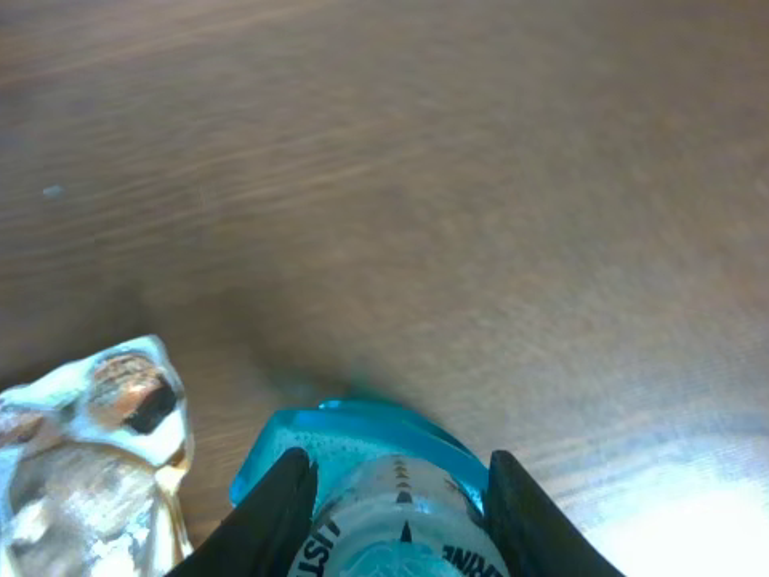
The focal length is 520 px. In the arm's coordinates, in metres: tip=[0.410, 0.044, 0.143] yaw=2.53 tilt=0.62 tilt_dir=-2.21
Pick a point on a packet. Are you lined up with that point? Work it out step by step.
Packet: pixel (37, 473)
Going straight down, the gripper lands at: (396, 478)
Offset right in the image: about -0.143 m
Offset up in the image: about -0.019 m
Image right, in the arm's axes = (cos(yaw), sin(yaw)) = (cos(2.53), sin(2.53)) = (-0.819, 0.574)
Image up, in the arm's axes = (-sin(yaw), cos(yaw)) = (-0.574, -0.819)
Move = offset right * image right + offset up * image up = -0.143 * (-0.819, 0.574) + (-0.019) * (-0.574, -0.819) = (0.128, -0.067) m
New position = tip + move = (0.410, 0.044) + (0.128, -0.067) = (0.538, -0.023) m
Distance to move = sqrt(0.128^2 + (-0.067)^2) = 0.144 m
Lined up (within 0.02 m)? 0.144 >= 0.02, so no
